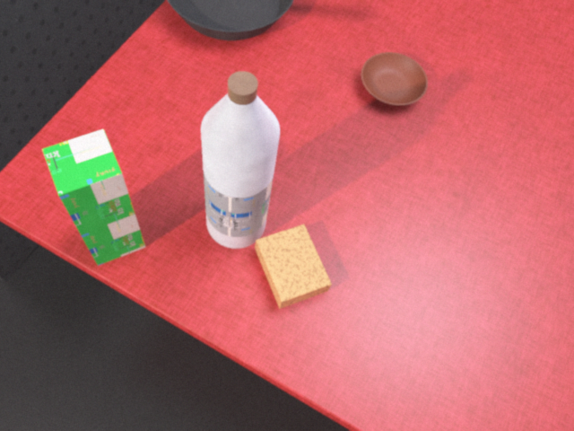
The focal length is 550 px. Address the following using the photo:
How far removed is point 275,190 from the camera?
0.85m

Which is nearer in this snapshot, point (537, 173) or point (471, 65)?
point (537, 173)

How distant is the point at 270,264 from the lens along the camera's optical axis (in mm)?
756

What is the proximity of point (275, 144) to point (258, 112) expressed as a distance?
0.05 m

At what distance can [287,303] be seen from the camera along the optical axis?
0.75 meters

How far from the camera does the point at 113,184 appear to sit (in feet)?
2.00

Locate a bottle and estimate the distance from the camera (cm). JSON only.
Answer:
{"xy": [239, 162], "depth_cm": 58.9}

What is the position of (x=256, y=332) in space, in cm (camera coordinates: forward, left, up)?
(74.3, 4.2, -15.9)

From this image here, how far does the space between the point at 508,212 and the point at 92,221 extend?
2.043 ft

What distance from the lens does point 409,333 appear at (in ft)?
2.51

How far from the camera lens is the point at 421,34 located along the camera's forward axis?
1.03m

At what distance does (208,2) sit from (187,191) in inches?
15.67

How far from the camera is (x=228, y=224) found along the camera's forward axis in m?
0.73

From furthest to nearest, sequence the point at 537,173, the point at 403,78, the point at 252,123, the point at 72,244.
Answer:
the point at 403,78 → the point at 537,173 → the point at 72,244 → the point at 252,123

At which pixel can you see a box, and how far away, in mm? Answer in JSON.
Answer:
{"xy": [292, 266], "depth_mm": 759}

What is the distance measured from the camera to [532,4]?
109.4cm

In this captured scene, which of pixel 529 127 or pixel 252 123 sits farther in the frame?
pixel 529 127

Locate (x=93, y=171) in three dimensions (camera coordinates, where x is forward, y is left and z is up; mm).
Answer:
(596, 213, 48)

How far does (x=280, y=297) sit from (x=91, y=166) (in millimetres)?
298

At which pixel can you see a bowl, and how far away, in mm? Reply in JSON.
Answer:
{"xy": [394, 78], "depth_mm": 967}
